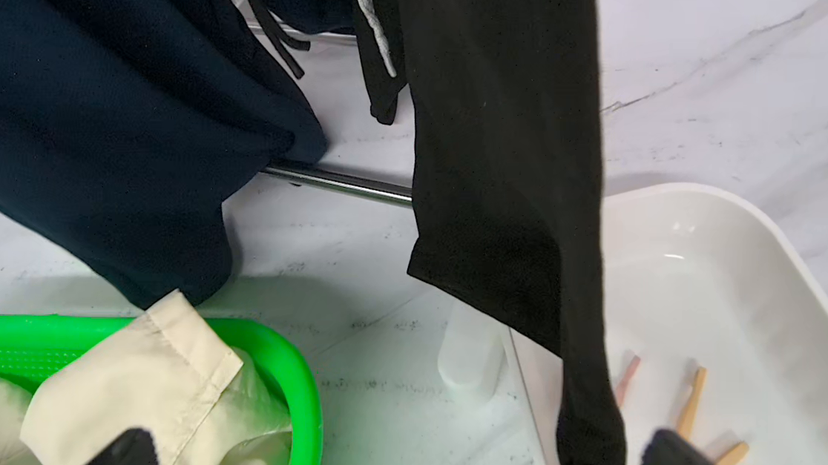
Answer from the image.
The fingertips would come level with the white tray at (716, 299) after a forward move of 0.195 m.
To line up with the white tray, the gripper must shift right.
